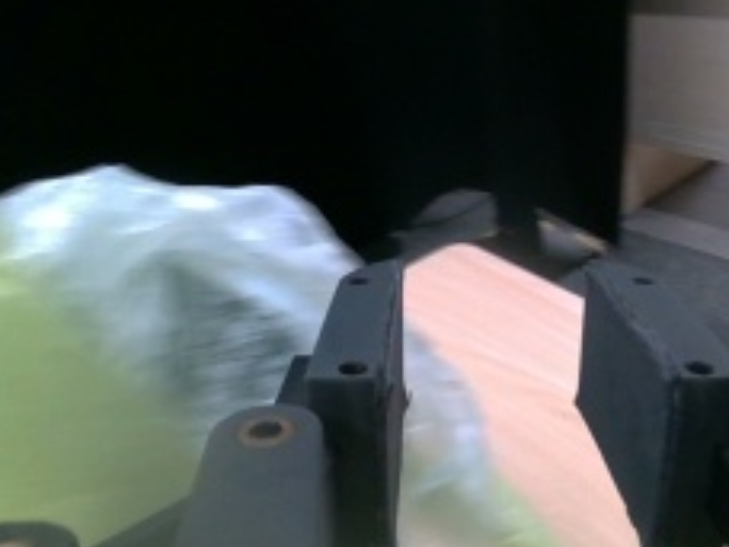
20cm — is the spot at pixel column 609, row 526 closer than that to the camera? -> no
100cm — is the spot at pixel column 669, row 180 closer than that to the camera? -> no
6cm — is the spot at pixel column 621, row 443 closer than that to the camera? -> no
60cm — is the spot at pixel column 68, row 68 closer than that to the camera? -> no
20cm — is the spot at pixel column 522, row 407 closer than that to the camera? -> no
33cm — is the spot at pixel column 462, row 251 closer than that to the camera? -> no
